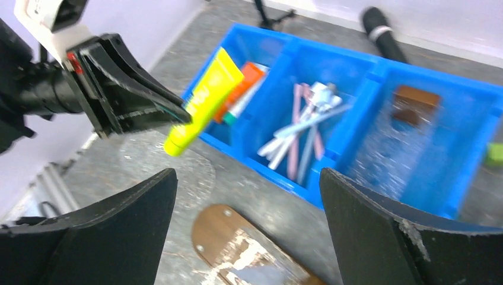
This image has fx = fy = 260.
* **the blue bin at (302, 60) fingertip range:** 0.379 meters
